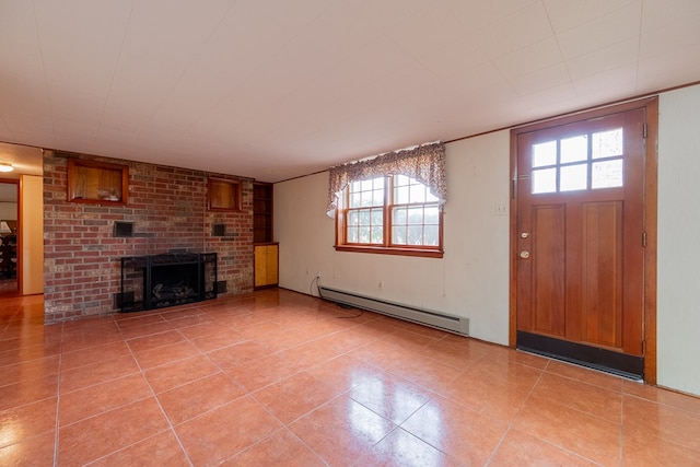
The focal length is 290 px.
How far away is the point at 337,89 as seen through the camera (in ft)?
7.47

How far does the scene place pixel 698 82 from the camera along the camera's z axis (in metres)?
2.15

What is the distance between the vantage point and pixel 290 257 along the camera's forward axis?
612 cm

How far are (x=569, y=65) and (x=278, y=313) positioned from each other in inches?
167

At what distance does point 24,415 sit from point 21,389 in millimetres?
468

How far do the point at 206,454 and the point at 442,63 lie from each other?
108 inches

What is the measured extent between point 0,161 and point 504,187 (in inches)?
287

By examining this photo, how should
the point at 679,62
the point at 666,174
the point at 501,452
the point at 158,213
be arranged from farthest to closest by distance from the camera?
the point at 158,213 → the point at 666,174 → the point at 679,62 → the point at 501,452

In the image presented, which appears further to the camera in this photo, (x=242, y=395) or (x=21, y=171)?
(x=21, y=171)

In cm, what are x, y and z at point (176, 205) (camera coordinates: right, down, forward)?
(-299, -49, 501)

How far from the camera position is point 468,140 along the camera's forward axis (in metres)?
3.37

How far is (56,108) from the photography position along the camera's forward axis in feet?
8.68

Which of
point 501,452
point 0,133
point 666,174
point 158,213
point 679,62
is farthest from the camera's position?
point 158,213

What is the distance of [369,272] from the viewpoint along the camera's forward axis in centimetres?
456

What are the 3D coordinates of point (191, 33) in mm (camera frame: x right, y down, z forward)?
(-888, -1124, 1631)

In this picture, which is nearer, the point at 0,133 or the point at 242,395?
the point at 242,395

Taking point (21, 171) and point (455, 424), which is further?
point (21, 171)

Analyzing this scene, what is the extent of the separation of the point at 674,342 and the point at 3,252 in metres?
12.9

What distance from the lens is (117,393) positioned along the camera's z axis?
219 centimetres

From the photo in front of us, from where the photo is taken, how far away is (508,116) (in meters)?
2.79

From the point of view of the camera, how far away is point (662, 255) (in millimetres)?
2309

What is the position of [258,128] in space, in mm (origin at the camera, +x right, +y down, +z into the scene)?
(-994, -1143, 3160)

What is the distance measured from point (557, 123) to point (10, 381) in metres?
5.26
